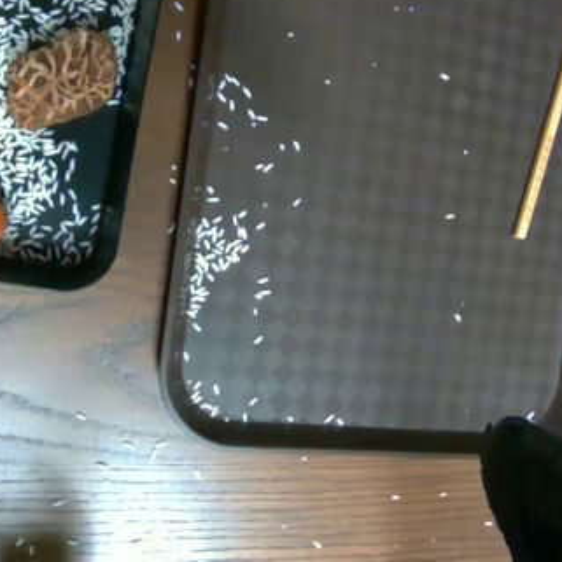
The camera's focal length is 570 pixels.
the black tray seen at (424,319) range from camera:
370 mm
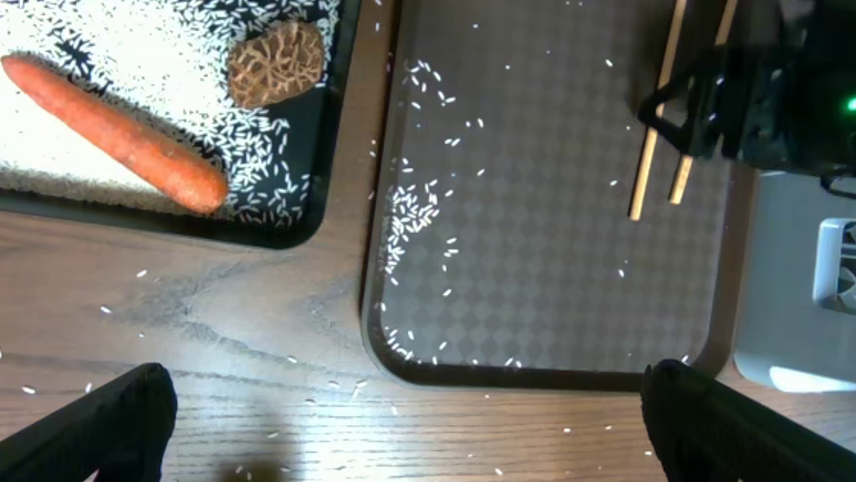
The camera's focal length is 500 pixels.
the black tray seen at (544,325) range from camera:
363 mm
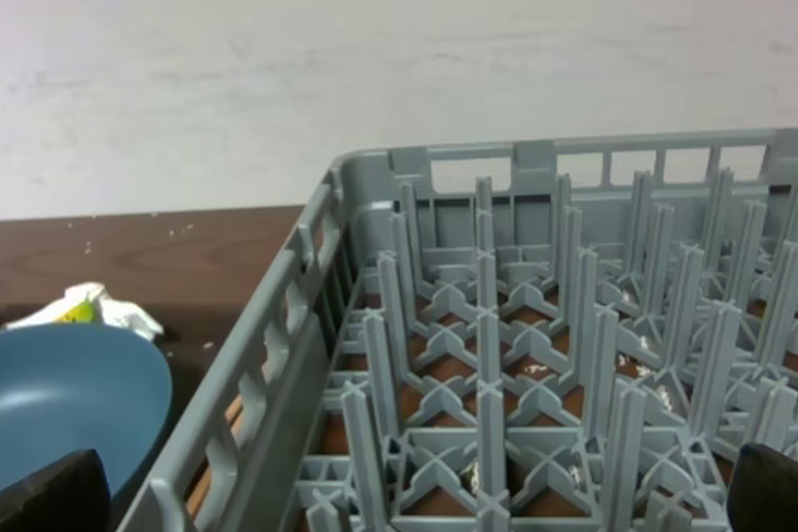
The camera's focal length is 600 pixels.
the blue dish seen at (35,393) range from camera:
366 mm
